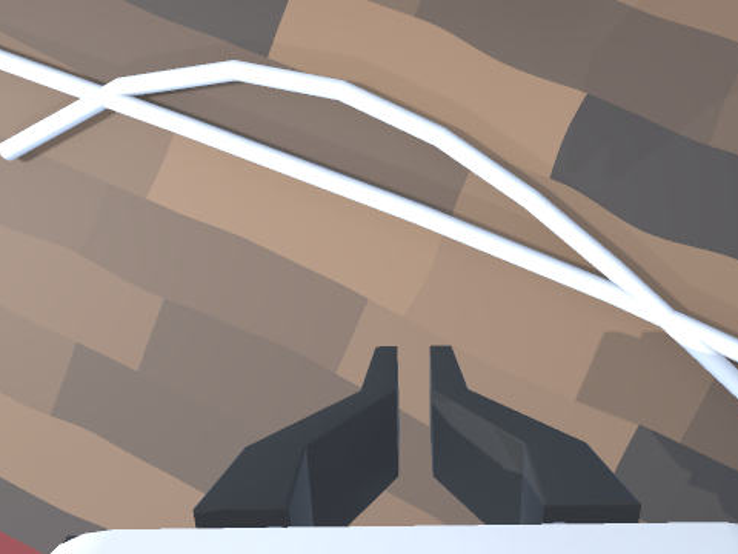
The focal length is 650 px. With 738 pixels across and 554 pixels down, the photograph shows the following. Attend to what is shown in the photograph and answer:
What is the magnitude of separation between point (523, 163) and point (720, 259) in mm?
54

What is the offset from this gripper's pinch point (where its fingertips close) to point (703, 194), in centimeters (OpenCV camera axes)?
(7.3, -4.3, 2.4)

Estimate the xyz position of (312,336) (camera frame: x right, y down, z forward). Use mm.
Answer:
(-15, 16, 177)

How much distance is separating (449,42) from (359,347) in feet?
0.271

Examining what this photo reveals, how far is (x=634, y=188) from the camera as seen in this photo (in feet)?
0.520

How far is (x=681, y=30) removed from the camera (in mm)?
153

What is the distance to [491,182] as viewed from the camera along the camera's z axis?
0.528 feet

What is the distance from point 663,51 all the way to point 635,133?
20mm

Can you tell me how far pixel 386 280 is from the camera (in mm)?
172

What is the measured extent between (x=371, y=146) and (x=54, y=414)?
121mm

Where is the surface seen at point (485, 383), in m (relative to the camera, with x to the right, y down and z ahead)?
(0.031, 0.028, 0.170)

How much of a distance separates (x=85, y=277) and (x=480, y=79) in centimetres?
12.2

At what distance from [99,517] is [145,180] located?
0.099m

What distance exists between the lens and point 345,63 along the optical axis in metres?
0.169

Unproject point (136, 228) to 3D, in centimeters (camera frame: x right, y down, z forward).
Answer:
(-6.5, -1.4, 18.4)

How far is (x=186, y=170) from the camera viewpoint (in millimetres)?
180

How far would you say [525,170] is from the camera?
0.535 ft

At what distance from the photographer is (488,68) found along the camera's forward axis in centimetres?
16.3

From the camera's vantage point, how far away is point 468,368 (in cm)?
17.0
